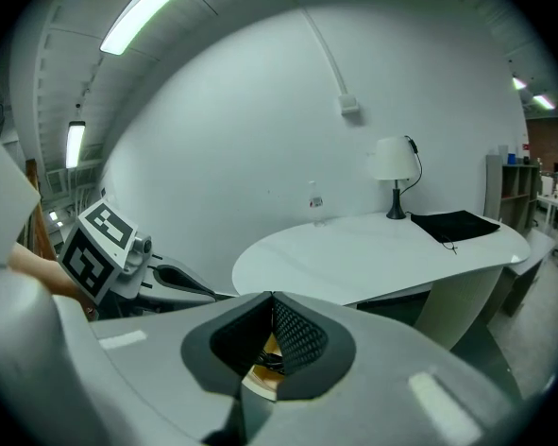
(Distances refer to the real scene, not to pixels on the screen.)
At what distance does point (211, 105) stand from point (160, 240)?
141.2cm

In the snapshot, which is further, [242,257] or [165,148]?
[165,148]

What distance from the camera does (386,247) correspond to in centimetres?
40.6

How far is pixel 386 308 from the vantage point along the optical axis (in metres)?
0.84

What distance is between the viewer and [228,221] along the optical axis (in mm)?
961

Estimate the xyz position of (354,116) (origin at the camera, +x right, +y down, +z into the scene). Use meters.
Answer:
(0.379, -0.528, 0.572)

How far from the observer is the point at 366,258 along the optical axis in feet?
1.27

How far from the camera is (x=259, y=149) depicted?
29.60 inches

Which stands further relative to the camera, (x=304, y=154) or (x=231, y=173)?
(x=231, y=173)

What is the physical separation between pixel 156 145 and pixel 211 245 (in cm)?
102.5

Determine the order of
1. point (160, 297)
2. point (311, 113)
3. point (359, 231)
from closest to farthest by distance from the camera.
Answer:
point (160, 297) < point (359, 231) < point (311, 113)

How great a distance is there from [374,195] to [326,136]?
15.37 inches

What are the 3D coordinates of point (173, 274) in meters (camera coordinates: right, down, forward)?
(-0.154, 0.076, 0.174)

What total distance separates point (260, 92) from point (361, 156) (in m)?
0.65

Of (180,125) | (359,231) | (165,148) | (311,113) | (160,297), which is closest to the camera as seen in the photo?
(160,297)

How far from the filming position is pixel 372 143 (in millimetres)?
592

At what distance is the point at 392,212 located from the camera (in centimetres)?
58.6

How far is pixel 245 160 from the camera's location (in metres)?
0.79

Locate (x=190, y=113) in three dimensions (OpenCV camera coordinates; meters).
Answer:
(-0.624, -0.779, 0.769)

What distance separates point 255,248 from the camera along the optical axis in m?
0.64

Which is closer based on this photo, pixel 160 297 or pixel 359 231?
pixel 160 297

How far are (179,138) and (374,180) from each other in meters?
1.32

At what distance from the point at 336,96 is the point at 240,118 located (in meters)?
0.54
